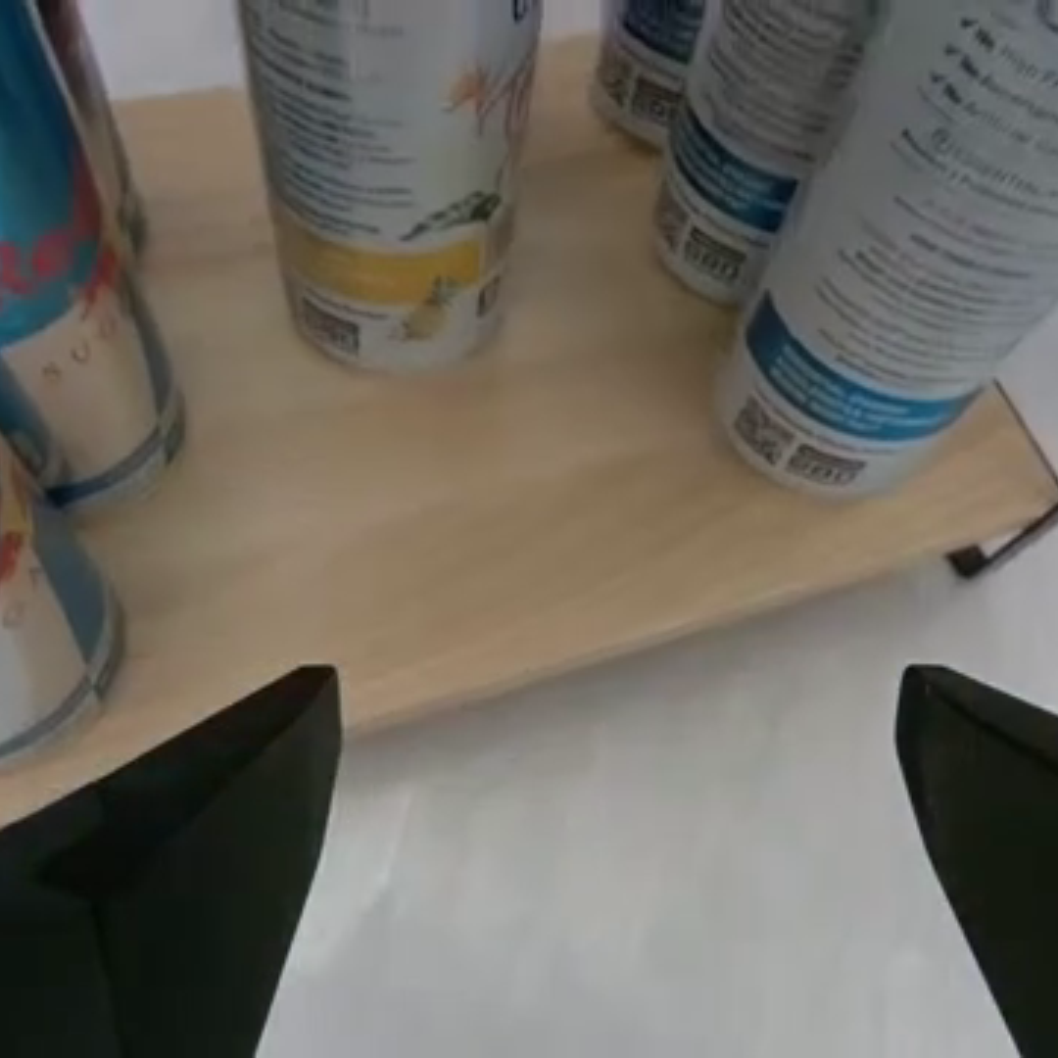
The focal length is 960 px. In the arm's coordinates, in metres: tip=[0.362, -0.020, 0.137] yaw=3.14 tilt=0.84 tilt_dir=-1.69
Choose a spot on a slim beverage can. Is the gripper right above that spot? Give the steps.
Slim beverage can: at (392, 77)
Going straight down, the gripper lands at: (491, 884)
Offset right in the image ≈ -0.031 m
Offset up in the image ≈ 0.112 m
Image right, in the arm's axes = (cos(yaw), sin(yaw)) = (cos(3.14), sin(3.14)) = (-1.000, 0.002)
Image up, in the arm's axes = (-sin(yaw), cos(yaw)) = (-0.002, -1.000)
Move = offset right · image right + offset up · image up = -0.031 · (-1.000, 0.002) + 0.112 · (-0.002, -1.000) = (0.031, -0.112) m
Target = tip + move = (0.362, -0.020) + (0.031, -0.112) = (0.393, -0.132) m
Length of the move = √(0.031² + (-0.112)²) = 0.116 m
Lined up (within 0.02 m)? 0.116 ≥ 0.02, so no
